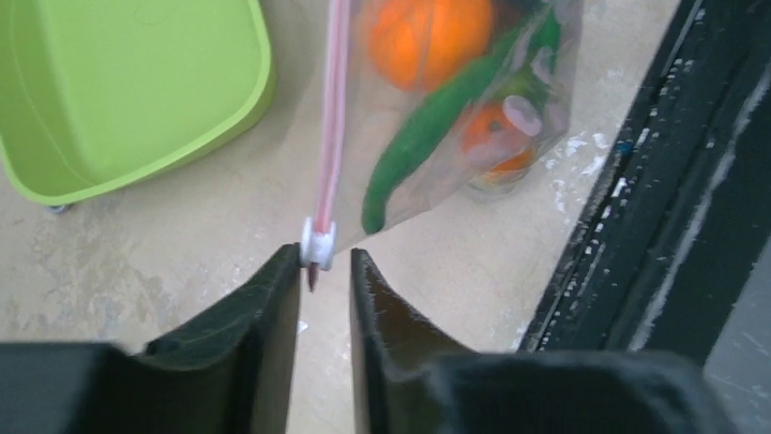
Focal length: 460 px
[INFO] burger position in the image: Not found.
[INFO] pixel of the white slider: 319,242
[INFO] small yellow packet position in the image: Small yellow packet not visible.
